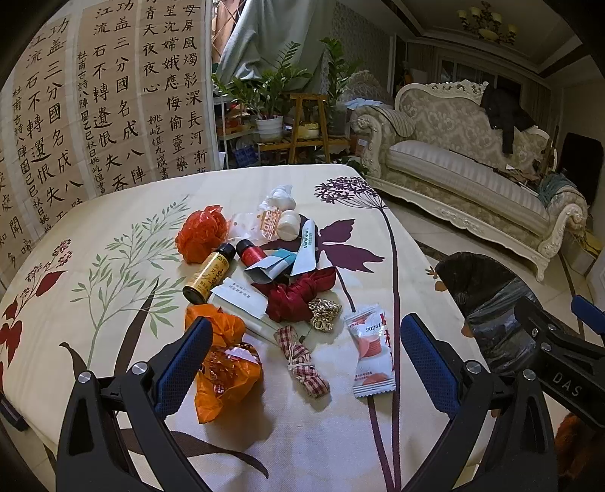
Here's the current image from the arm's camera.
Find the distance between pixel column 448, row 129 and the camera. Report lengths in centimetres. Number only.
148.4
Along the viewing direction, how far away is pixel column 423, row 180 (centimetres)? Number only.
135.8
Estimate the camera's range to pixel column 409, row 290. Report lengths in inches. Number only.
8.1
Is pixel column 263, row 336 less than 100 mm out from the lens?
No.
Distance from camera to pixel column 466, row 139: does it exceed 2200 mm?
No.
